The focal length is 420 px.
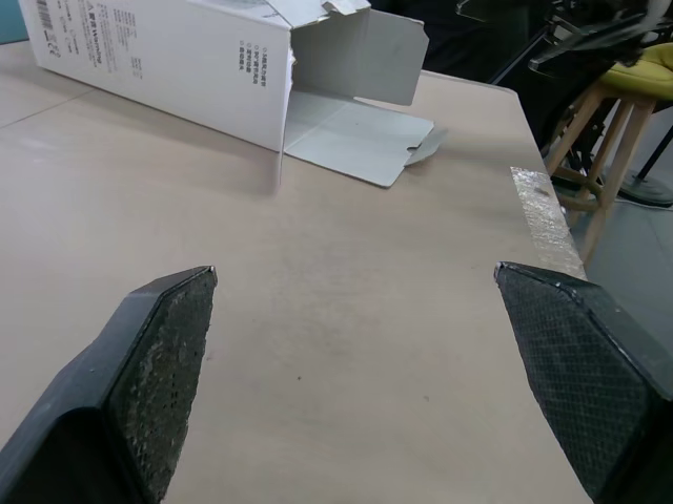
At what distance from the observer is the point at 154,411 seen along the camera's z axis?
6.6 centimetres

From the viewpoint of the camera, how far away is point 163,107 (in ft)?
1.039

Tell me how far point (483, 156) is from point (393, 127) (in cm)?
8.4

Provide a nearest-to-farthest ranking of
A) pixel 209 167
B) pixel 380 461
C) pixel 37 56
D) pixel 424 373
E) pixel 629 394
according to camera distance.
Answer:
pixel 629 394
pixel 380 461
pixel 424 373
pixel 209 167
pixel 37 56

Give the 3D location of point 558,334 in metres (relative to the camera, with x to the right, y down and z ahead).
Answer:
(0.041, 0.015, 0.076)

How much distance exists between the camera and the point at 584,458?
0.229 feet

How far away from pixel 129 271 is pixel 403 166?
8.27 inches

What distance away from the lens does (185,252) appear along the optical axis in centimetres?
20.9

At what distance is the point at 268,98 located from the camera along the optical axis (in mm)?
280

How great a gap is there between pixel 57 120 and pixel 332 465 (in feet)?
0.995

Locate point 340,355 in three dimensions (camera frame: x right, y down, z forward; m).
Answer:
(0.001, 0.043, 0.174)

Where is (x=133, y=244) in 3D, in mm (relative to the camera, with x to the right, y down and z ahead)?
(-103, -4, 207)

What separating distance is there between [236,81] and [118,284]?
16.6cm

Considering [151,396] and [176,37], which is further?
[176,37]

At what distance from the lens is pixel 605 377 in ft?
0.212

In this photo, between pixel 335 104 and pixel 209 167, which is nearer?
pixel 209 167

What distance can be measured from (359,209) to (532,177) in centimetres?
17.8

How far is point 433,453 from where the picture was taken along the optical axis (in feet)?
0.474

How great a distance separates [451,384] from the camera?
17.0cm

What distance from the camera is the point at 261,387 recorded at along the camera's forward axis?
15.5 centimetres

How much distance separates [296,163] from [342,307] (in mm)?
142

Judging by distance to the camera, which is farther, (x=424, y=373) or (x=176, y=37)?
(x=176, y=37)

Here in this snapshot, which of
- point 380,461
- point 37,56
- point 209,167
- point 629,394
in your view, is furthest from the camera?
point 37,56
